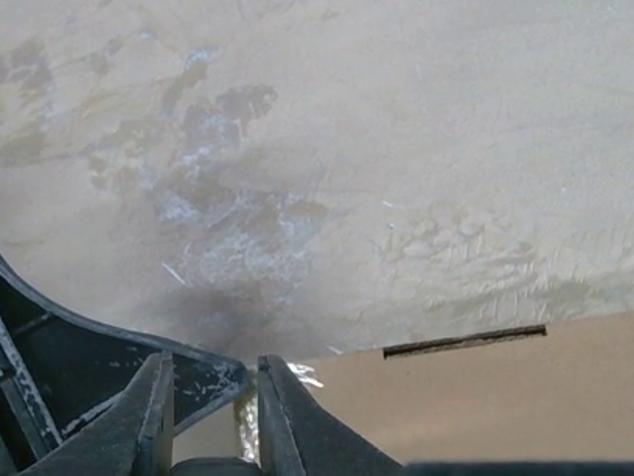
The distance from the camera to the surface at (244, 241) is 37 centimeters.
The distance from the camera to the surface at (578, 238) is 33 centimeters.
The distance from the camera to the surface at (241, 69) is 41 centimeters.
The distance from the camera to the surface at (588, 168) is 33 centimeters.
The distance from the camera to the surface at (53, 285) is 39 centimeters.
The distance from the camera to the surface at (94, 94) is 43 centimeters.
